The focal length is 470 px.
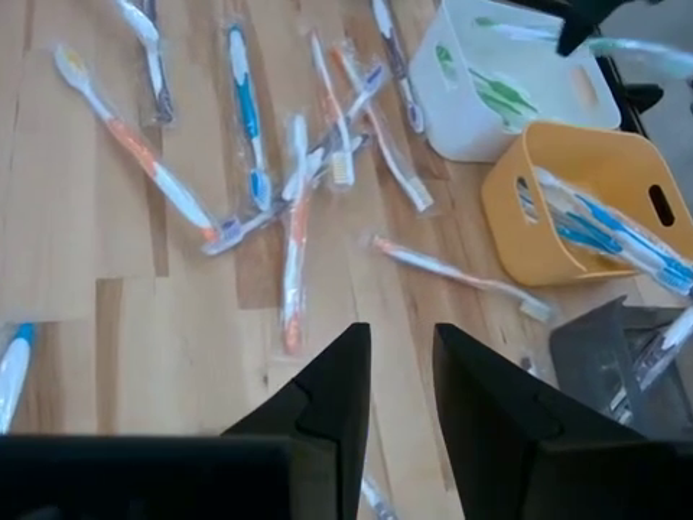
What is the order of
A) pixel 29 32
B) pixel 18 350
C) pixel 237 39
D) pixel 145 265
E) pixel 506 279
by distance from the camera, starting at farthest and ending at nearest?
pixel 506 279
pixel 237 39
pixel 29 32
pixel 145 265
pixel 18 350

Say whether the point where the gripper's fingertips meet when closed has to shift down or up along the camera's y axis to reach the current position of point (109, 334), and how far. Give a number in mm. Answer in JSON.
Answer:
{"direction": "down", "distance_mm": 26}

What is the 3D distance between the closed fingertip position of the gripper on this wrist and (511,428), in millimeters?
47

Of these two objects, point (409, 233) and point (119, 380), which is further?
point (409, 233)

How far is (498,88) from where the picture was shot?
1.598ft

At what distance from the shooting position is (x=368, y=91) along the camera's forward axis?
0.429m

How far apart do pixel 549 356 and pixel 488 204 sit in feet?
0.494

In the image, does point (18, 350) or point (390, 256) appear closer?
point (18, 350)

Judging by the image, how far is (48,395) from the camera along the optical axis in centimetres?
26.3

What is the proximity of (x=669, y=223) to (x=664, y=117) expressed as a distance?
268.3 cm

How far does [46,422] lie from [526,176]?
0.376 metres

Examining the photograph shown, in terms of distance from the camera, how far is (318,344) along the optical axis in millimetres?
338

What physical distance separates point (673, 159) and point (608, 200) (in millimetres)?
2455

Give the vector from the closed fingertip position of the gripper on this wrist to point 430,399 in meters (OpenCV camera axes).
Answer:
(0.052, 0.088, 0.249)

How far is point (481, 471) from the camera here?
0.244 feet

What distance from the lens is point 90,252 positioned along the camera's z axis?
0.300 metres

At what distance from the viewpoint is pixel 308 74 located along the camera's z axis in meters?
0.428

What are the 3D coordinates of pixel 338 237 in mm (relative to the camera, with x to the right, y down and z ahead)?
(-6, -18, 378)

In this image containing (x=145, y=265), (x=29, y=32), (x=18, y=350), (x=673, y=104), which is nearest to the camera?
(x=18, y=350)

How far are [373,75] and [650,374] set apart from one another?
1.208 feet

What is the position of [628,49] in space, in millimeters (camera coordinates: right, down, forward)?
(285, -212, 462)

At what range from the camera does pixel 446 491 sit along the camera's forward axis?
13.18 inches

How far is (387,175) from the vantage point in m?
0.423

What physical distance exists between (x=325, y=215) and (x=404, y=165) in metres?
0.100

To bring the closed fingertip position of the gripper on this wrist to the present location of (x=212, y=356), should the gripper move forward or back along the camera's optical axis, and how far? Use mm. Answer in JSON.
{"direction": "forward", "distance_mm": 197}

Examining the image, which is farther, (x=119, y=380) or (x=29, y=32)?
(x=29, y=32)

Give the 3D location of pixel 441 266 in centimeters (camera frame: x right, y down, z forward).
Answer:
(8.0, 0.5, 39.6)
